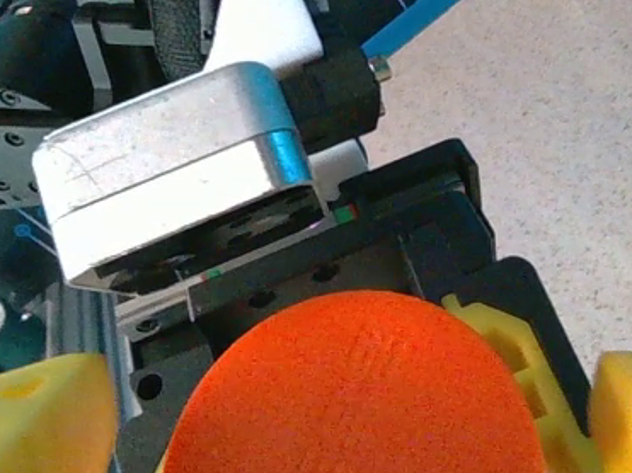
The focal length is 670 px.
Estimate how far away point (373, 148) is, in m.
0.687
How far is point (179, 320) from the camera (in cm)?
16.0
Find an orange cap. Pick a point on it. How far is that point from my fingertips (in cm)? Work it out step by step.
Where the fingertips would meet: at (351, 386), depth ≈ 9.3 cm
Orange cap: at (360, 417), depth ≈ 8.4 cm
Forward = object depth − fingertip depth = 8.4 − 9.3 = -0.9 cm
Right of the fingertips ≈ 0.1 cm
Down from the fingertips ≈ 0.1 cm
Total distance = √(forward² + right² + down²) = √((-0.9)² + 0.1² + 0.1²) = 0.9 cm
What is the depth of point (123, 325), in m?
0.164
